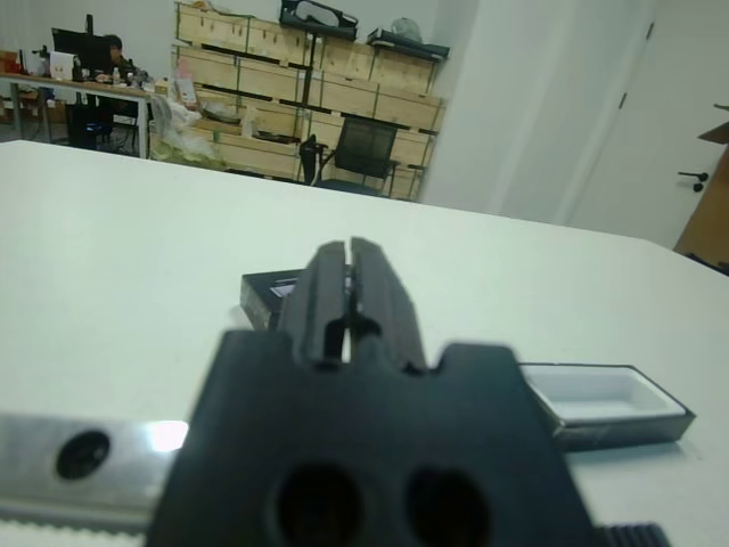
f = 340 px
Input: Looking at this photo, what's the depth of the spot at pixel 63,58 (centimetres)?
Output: 233.5
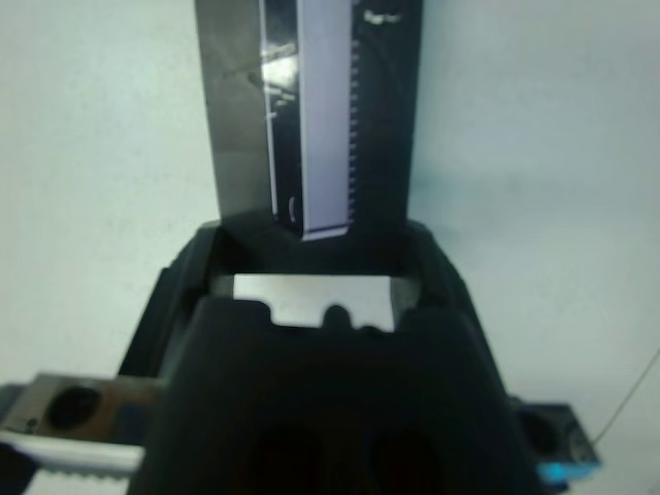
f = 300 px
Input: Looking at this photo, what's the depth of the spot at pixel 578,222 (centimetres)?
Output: 12.7
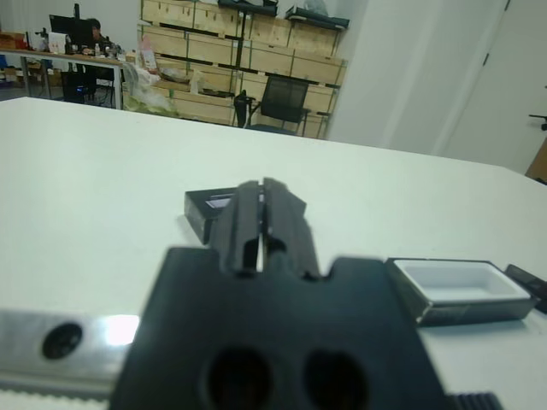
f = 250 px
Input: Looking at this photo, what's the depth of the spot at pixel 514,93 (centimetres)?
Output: 186.7
